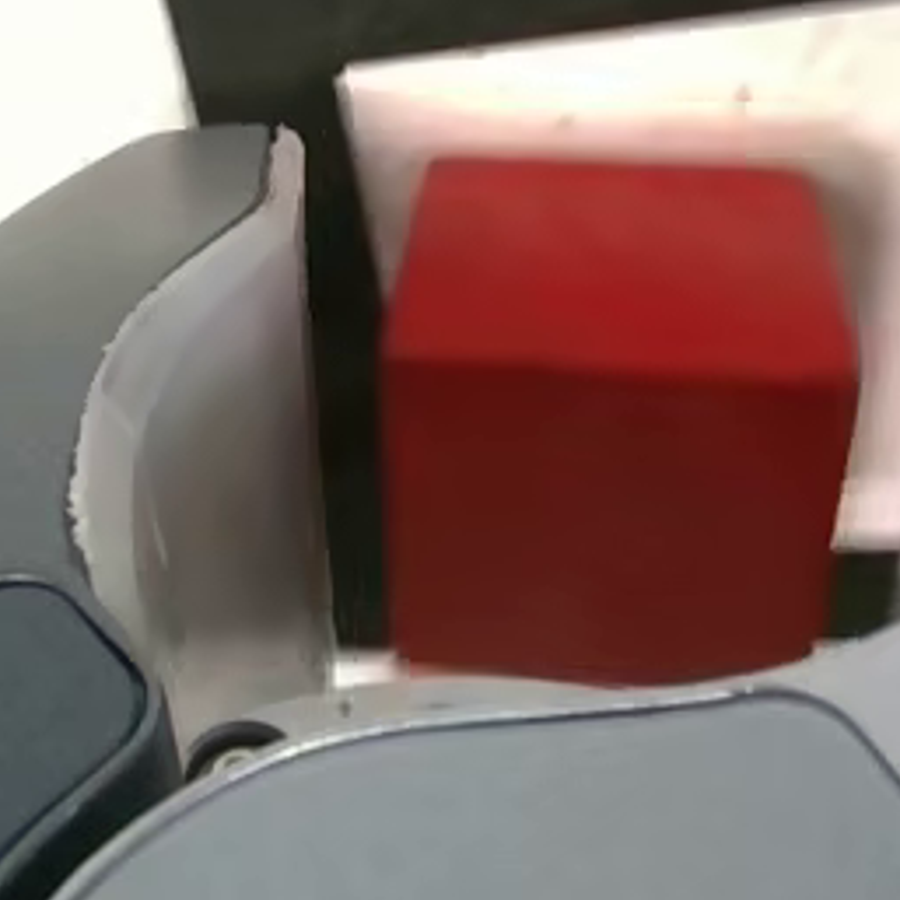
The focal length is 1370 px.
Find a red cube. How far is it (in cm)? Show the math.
Location: (621, 355)
Opposite edges: (384, 414), (850, 431)
Size in the image = √((850 − 384)² + (431 − 414)²) = 466 px
Actual size ≈ 3.9 cm
Distance = focal length × actual size ÷ size in the image = 1370 × 3.9 ÷ 466 = 11.5 cm
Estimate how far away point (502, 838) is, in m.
0.055
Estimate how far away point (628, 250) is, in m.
0.132
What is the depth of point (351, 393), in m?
0.171
